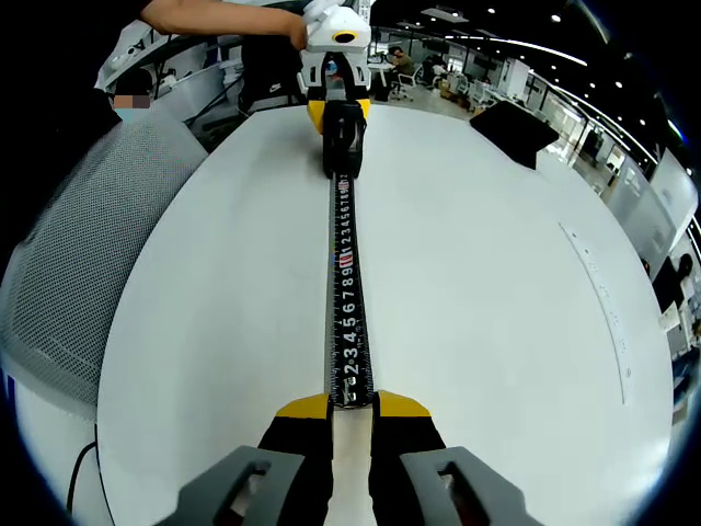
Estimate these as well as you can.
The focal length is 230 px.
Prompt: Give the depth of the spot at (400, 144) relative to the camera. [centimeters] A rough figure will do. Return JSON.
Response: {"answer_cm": 31}

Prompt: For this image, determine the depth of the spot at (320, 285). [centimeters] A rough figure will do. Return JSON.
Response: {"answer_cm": 17}

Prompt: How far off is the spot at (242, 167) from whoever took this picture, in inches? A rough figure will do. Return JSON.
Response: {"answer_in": 11}

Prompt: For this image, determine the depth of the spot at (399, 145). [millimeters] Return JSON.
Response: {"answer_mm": 311}

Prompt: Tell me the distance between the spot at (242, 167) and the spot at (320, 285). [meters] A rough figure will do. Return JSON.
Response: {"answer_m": 0.24}

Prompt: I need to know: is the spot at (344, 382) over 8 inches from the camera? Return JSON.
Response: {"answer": false}

